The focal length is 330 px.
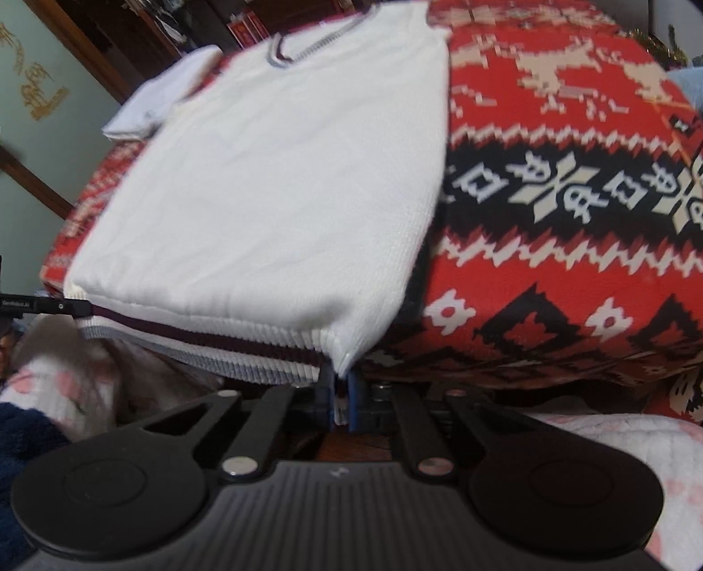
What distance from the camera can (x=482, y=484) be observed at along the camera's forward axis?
4.8 cm

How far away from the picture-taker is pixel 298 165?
0.757ft

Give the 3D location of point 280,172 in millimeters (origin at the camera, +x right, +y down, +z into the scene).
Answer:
(-52, -85, 235)

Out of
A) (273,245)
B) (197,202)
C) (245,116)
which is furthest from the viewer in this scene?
(245,116)

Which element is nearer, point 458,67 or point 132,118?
point 458,67

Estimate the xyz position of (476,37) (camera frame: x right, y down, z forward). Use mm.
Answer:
(137, -266, 266)

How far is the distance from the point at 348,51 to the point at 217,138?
0.610 ft

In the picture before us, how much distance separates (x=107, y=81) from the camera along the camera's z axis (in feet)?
3.998

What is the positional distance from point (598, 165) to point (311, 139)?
0.208 metres

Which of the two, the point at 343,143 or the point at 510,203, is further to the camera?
the point at 343,143

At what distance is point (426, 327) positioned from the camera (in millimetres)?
158

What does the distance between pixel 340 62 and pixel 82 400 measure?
49.5 cm

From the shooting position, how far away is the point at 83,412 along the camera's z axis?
27.1 cm

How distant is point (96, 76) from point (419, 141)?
204.2cm

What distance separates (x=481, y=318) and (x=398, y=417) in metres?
0.086

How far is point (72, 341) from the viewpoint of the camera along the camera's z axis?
319 millimetres

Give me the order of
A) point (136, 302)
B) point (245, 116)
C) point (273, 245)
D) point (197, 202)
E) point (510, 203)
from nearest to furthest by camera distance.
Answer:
point (510, 203), point (273, 245), point (136, 302), point (197, 202), point (245, 116)

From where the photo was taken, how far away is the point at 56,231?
1.134m

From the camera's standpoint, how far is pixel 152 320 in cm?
22.8

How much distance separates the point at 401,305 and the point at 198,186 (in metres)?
0.229

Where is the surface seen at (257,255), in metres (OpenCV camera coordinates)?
(-0.058, -0.019, 0.199)

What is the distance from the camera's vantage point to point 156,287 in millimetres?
223

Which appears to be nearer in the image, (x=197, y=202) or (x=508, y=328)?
(x=508, y=328)
